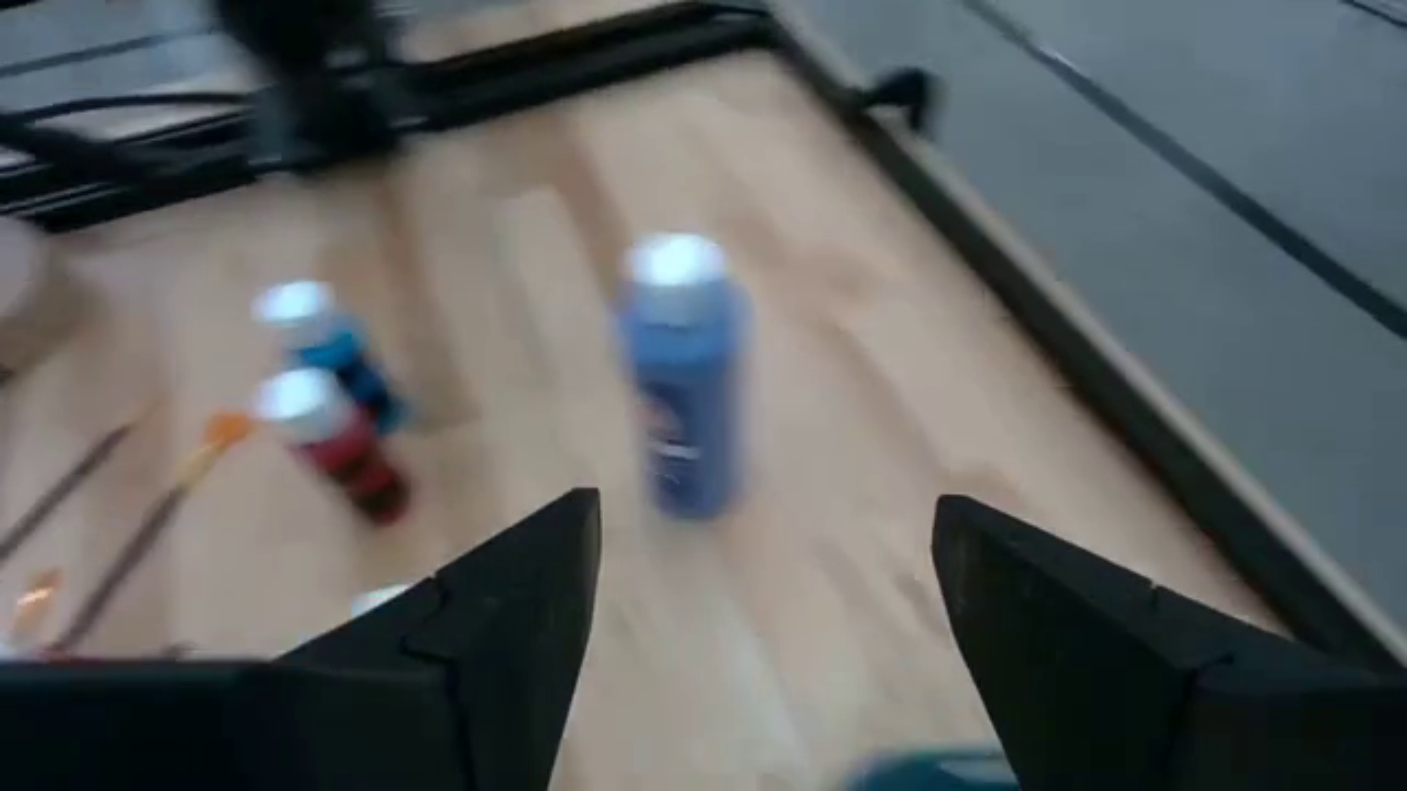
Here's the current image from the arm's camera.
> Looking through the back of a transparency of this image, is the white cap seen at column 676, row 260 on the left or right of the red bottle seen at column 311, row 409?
left
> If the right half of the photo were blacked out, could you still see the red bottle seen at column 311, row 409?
yes
